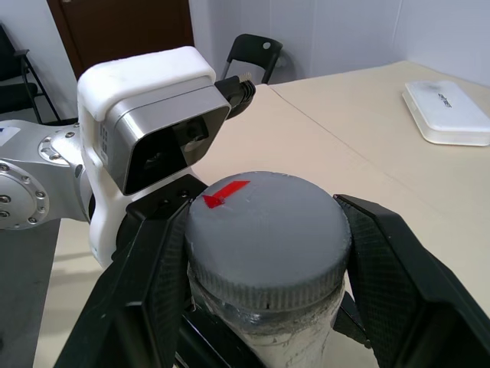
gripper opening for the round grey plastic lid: 4.4 cm.
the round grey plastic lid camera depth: 7.7 cm.
